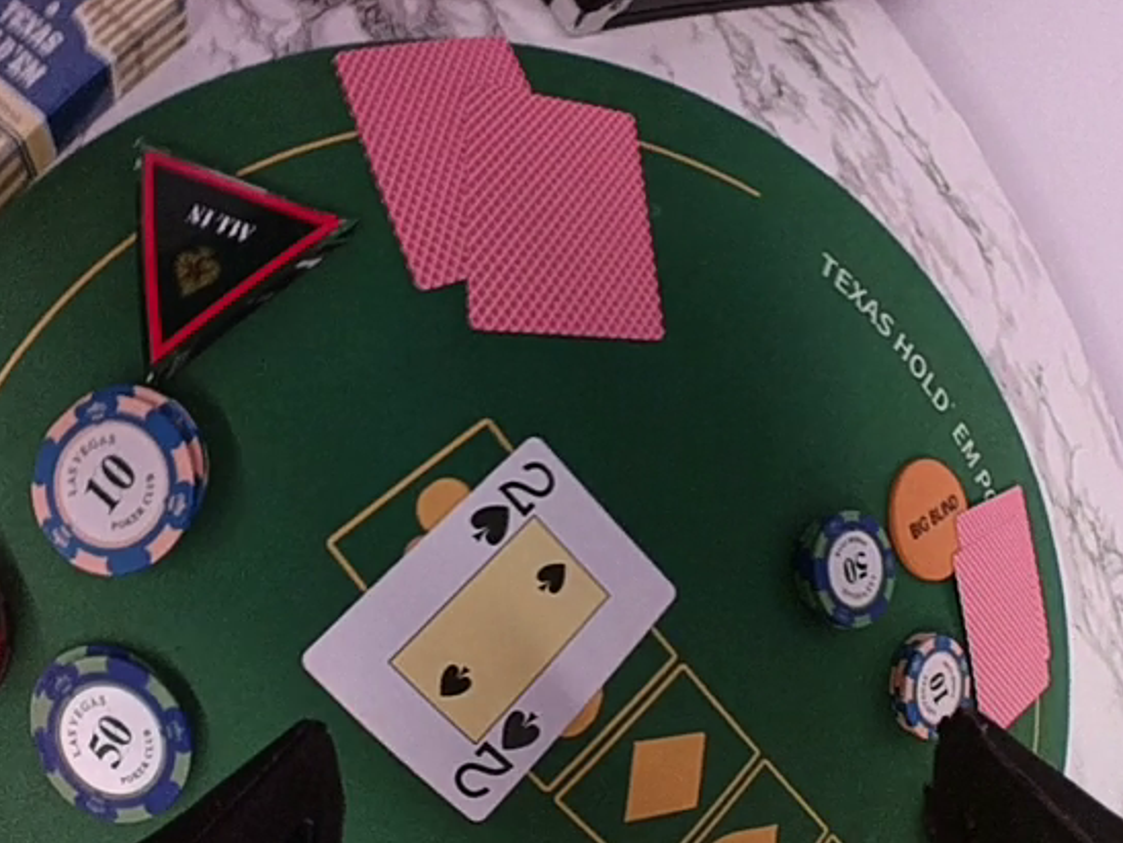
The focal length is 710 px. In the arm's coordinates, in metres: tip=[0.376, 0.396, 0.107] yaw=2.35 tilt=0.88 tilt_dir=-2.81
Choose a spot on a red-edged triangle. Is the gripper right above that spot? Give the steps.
Red-edged triangle: at (224, 243)
Spot straight below the gripper: (478, 710)
Offset right in the image ≈ -0.078 m
Offset up in the image ≈ 0.110 m
Image right, in the arm's axes = (cos(yaw), sin(yaw)) = (cos(2.35), sin(2.35)) = (-0.703, 0.711)
Image up, in the arm's axes = (-sin(yaw), cos(yaw)) = (-0.711, -0.703)
Move = offset right · image right + offset up · image up = -0.078 · (-0.703, 0.711) + 0.110 · (-0.711, -0.703) = (-0.023, -0.133) m
Target = tip + move = (0.376, 0.396) + (-0.023, -0.133) = (0.353, 0.263) m
Distance to move = √((-0.023)² + (-0.133)²) = 0.135 m
Lined up (within 0.02 m)? 0.135 ≥ 0.02, so no
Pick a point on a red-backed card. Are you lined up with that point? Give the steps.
Red-backed card: at (556, 216)
Spot straight below the gripper: (478, 710)
Offset right in the image ≈ 0.016 m
Offset up in the image ≈ 0.146 m
Image right, in the arm's axes = (cos(yaw), sin(yaw)) = (cos(2.35), sin(2.35)) = (-0.703, 0.711)
Image up, in the arm's axes = (-sin(yaw), cos(yaw)) = (-0.711, -0.703)
Move = offset right · image right + offset up · image up = 0.016 · (-0.703, 0.711) + 0.146 · (-0.711, -0.703) = (-0.115, -0.091) m
Target = tip + move = (0.376, 0.396) + (-0.115, -0.091) = (0.261, 0.305) m
Distance to move = √((-0.115)² + (-0.091)²) = 0.147 m
Lined up (within 0.02 m)? 0.147 ≥ 0.02, so no
